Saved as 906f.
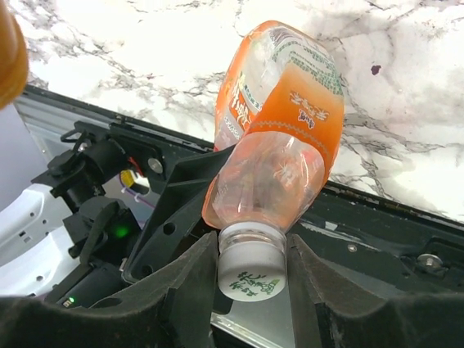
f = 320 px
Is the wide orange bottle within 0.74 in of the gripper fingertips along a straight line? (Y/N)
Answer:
N
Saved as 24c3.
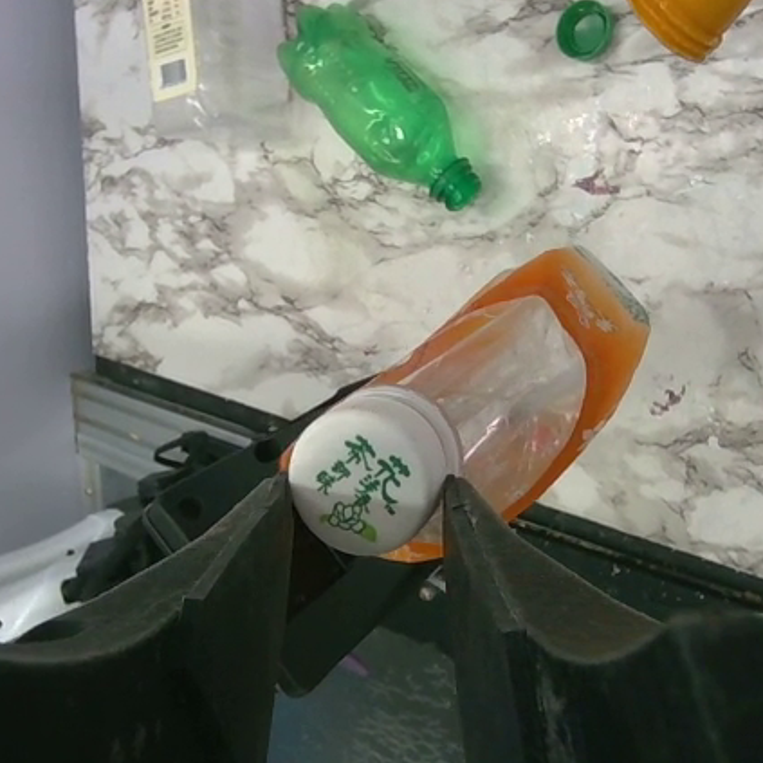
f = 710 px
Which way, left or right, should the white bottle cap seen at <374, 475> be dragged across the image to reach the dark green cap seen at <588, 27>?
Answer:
right
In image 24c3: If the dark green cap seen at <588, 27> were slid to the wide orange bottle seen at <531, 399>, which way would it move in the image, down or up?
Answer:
down
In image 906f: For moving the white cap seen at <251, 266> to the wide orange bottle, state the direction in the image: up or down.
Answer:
up
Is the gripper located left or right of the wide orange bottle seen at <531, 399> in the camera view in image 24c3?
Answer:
left
